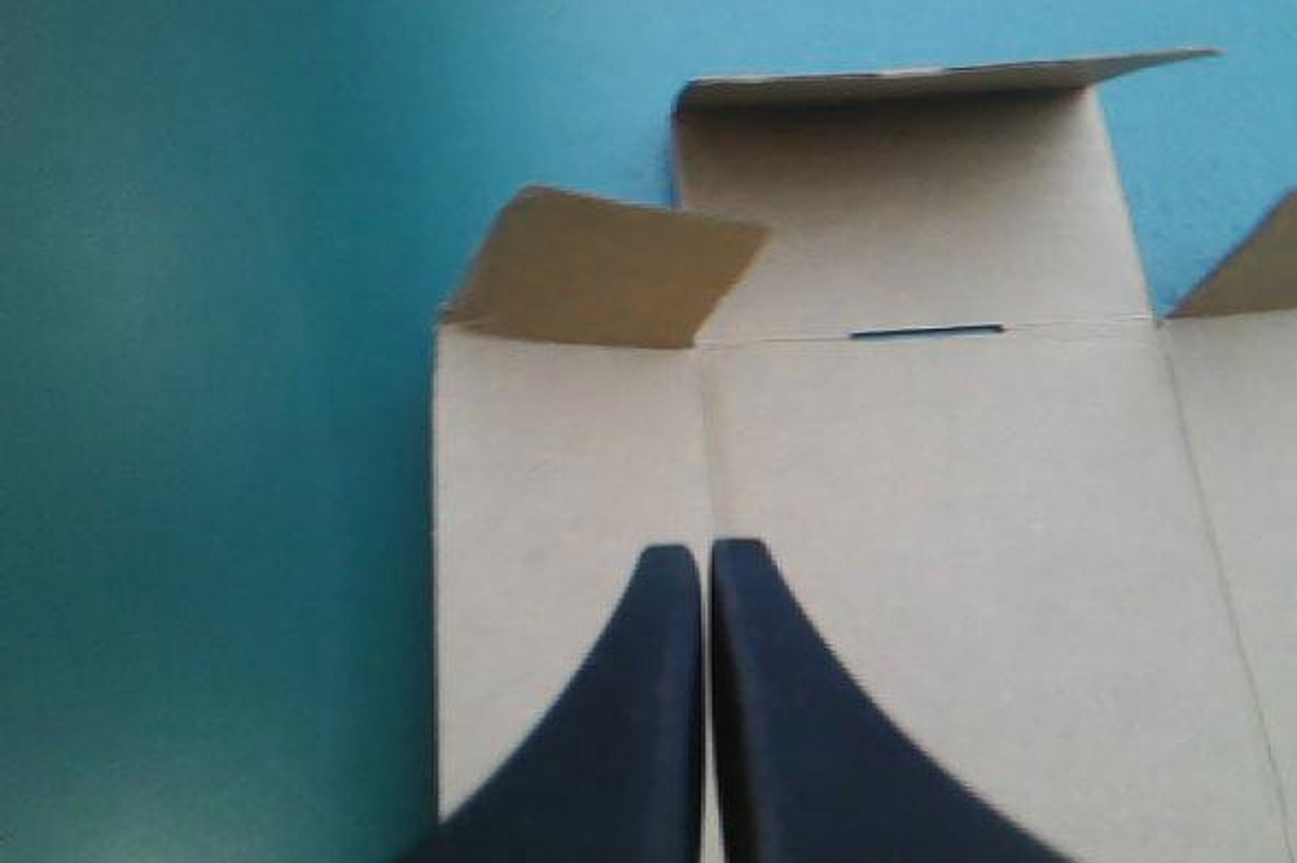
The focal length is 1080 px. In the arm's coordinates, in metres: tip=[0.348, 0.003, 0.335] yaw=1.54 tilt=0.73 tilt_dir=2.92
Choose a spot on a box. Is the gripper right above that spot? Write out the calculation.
Box: at (965, 502)
Going straight down, the gripper lands at: (578, 700)
Gap right in the image ≈ 0.131 m
Gap up in the image ≈ 0.062 m
Image right, in the arm's axes = (cos(yaw), sin(yaw)) = (cos(1.54), sin(1.54)) = (0.031, 1.000)
Image up, in the arm's axes = (-sin(yaw), cos(yaw)) = (-1.000, 0.031)
Move = gap right * image right + gap up * image up = 0.131 * (0.031, 1.000) + 0.062 * (-1.000, 0.031) = (-0.058, 0.133) m
Goal = tip + move = (0.348, 0.003) + (-0.058, 0.133) = (0.290, 0.136) m
Length of the move = sqrt((-0.058)^2 + 0.133^2) = 0.145 m
Lined up (within 0.02 m)? 0.145 >= 0.02, so no
